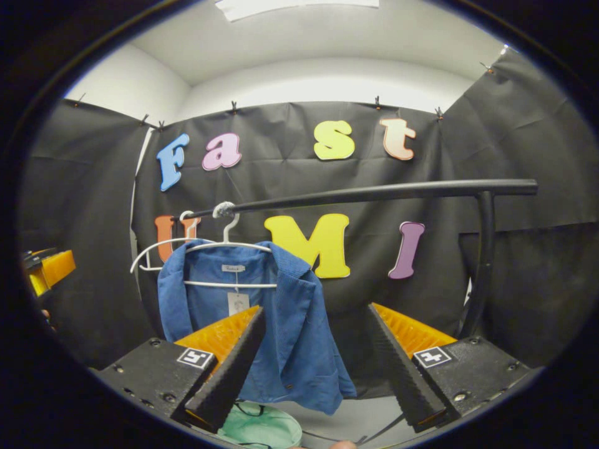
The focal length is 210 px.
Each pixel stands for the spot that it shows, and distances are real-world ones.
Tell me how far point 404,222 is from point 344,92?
3.274ft

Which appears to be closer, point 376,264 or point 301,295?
point 301,295

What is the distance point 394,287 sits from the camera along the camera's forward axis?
79.7 centimetres

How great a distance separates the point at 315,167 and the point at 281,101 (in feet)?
1.831

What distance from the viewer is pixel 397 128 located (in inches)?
34.95

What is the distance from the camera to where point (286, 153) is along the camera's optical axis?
2.897 feet

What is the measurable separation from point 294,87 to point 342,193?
1267 millimetres

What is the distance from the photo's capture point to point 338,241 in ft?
2.672

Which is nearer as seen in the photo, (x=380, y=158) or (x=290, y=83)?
(x=380, y=158)

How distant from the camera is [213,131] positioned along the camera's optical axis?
91.6 centimetres

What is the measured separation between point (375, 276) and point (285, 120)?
0.965 meters

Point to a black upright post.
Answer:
(483,261)

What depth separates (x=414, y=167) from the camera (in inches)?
33.82

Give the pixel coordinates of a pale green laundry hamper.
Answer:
[260,428]

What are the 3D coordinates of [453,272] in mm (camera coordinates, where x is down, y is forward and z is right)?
(267, 739, 751)

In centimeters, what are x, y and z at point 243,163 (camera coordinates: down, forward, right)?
(-33.0, 88.1, -26.8)

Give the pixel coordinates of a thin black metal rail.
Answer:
(364, 194)

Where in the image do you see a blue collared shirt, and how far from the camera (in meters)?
(281,337), 0.326 meters

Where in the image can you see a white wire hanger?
(226, 246)

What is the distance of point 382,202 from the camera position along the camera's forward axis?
0.827 meters

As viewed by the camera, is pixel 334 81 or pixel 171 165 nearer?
pixel 171 165

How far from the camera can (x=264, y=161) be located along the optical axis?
877 mm
